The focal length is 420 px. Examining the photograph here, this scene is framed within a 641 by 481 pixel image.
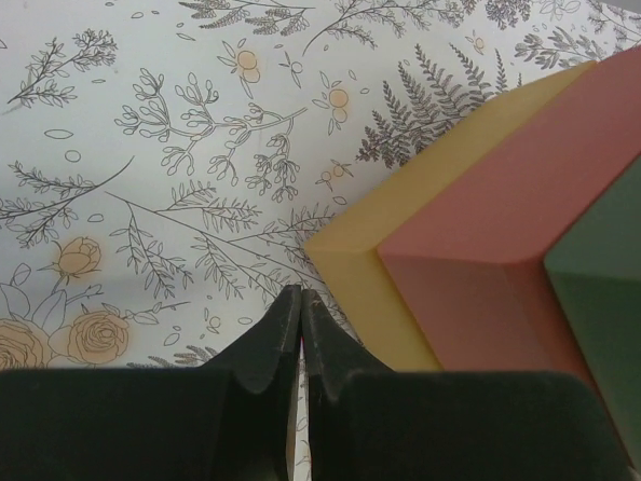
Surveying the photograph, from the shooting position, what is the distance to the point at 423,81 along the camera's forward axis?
28.1 cm

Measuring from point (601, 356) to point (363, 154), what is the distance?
17.8 centimetres

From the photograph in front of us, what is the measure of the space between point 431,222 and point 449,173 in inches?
2.12

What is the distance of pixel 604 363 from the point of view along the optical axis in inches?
4.38

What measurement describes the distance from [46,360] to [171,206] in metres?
0.092

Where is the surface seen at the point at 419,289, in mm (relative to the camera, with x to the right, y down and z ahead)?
(37, 18, 161)

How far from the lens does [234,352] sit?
3.43 inches

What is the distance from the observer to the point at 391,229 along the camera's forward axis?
186 millimetres

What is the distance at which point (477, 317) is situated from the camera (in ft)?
0.461

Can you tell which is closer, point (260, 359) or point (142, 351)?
point (260, 359)

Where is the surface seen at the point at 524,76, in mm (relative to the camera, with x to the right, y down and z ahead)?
(153, -123, 322)

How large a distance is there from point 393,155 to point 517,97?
3.29 inches

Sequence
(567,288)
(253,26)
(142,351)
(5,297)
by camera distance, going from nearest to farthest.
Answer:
(567,288) → (5,297) → (142,351) → (253,26)

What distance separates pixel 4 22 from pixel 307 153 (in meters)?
0.153

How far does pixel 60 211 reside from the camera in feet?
0.627

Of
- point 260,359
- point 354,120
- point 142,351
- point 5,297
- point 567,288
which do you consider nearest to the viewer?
point 260,359

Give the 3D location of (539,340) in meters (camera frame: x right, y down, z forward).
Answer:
(0.062, 0.028, 0.121)

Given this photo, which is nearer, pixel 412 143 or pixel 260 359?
pixel 260 359

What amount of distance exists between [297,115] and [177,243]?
98mm

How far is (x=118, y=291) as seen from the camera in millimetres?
202

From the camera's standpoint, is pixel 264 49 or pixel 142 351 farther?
pixel 264 49

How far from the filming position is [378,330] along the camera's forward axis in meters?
0.221

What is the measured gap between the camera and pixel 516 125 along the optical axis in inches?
8.62
